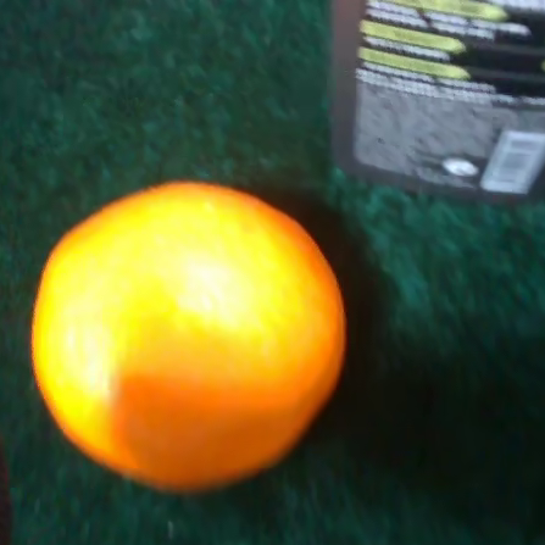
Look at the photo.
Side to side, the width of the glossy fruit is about 7 centimeters.
